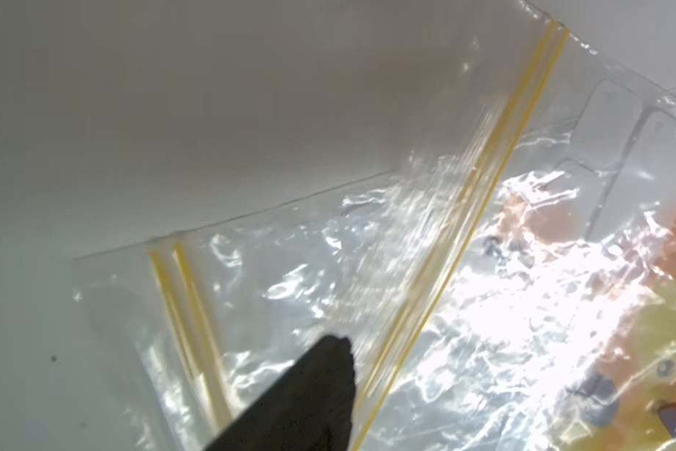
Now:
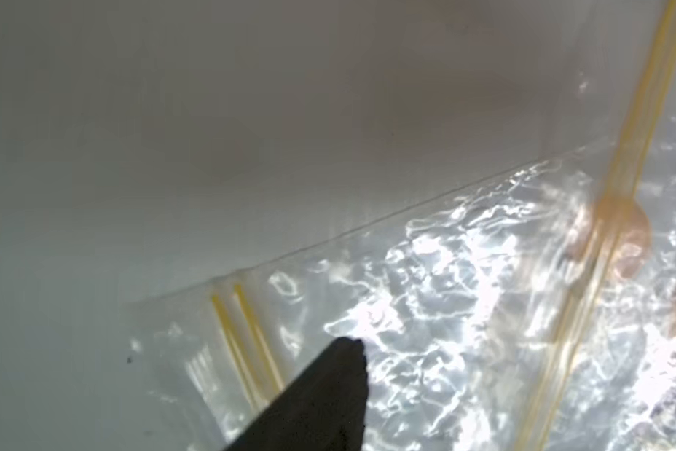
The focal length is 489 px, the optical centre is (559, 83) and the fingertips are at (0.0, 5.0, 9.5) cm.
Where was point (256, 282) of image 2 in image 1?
[195, 243]
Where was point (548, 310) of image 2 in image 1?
[476, 278]
